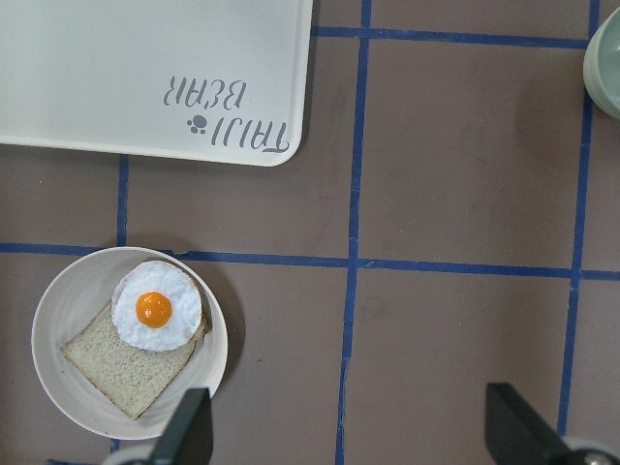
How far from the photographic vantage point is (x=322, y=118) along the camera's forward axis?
466 millimetres

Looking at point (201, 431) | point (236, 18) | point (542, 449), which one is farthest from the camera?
point (236, 18)

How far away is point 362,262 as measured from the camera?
0.474 metres

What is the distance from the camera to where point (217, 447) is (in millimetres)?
485

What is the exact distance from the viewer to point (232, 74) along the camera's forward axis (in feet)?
1.515

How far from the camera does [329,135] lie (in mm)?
467

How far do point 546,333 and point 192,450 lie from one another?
1.497 feet

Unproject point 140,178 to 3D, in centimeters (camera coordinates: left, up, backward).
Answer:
(18.3, 5.3, -46.9)

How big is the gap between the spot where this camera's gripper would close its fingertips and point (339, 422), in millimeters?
357

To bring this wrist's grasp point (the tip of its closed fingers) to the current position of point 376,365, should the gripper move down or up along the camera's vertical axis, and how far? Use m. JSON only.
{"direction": "down", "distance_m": 0.086}

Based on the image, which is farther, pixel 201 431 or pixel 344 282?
pixel 344 282

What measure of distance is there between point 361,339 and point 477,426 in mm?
158

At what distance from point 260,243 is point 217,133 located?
12.3 cm

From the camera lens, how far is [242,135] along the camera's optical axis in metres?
0.465

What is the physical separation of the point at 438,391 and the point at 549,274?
0.172m

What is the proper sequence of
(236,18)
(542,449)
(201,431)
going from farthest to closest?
(236,18) > (201,431) > (542,449)

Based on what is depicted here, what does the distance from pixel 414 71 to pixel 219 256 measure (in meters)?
0.280

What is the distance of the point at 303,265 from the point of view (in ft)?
1.557

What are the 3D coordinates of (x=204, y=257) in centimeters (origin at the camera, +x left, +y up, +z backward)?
(11.7, -2.9, -47.4)

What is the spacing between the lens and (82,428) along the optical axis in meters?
0.484

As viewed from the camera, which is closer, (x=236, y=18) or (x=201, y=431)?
(x=201, y=431)

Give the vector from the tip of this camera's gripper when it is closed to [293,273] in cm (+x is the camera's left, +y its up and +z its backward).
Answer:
(3.5, 1.3, -31.5)

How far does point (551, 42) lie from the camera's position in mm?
461

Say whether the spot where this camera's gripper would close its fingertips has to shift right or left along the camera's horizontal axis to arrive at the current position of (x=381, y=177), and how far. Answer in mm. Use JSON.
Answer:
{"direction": "right", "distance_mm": 58}

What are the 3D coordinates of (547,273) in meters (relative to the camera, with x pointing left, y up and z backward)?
(-0.246, -0.047, -0.475)

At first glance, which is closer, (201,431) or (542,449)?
(542,449)

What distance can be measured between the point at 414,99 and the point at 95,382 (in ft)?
1.443
